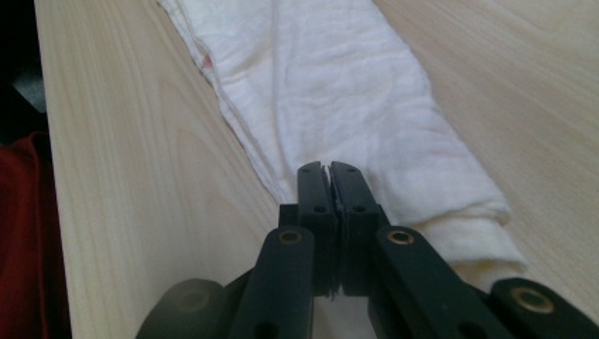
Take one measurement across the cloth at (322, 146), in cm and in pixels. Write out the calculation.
True size: about 7.6 cm
Opposite edges: (265, 183), (427, 80)
Apparent size = sqrt((427 - 265)^2 + (183 - 80)^2) = 192 px
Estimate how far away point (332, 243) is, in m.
0.077
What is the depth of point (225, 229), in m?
0.123
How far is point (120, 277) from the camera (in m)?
0.125
